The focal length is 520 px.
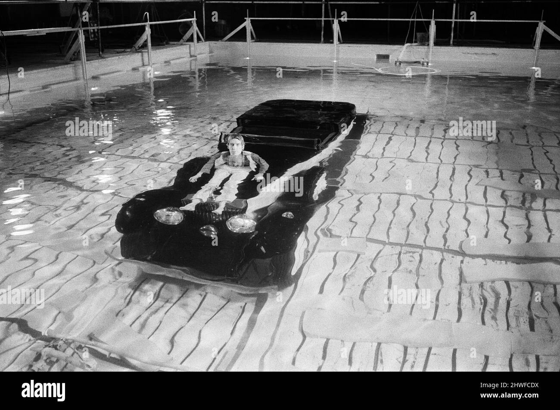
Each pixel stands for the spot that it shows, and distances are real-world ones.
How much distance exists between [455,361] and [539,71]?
11.0m

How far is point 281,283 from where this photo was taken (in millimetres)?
2947

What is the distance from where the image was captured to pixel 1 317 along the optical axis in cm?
262

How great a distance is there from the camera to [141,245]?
3.21m

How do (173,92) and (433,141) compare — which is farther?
(173,92)

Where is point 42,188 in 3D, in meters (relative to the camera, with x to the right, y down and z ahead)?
(-2.02, -0.14, 4.45)

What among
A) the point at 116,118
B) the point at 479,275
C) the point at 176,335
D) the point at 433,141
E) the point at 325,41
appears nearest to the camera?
the point at 176,335

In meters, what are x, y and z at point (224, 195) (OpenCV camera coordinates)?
(-0.42, -0.07, 3.95)

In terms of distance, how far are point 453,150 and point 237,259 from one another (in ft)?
11.3

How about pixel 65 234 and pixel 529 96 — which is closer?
pixel 65 234

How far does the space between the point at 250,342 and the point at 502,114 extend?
6.11m

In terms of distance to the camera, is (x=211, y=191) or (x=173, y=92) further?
(x=173, y=92)

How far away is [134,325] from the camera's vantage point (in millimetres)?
2584

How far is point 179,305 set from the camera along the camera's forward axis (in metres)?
2.75

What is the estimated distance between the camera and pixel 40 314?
2.66m

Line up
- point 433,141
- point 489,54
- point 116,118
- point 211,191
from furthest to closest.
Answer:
point 489,54 → point 116,118 → point 433,141 → point 211,191

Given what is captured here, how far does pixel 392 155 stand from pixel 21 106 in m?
5.62

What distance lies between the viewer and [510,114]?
7.32 metres

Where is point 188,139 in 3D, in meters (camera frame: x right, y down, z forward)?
(-1.03, -0.74, 5.93)

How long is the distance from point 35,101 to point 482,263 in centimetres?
733

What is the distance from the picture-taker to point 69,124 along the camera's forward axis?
22.0ft

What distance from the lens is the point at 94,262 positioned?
3186 mm

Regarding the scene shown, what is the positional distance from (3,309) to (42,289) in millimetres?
240
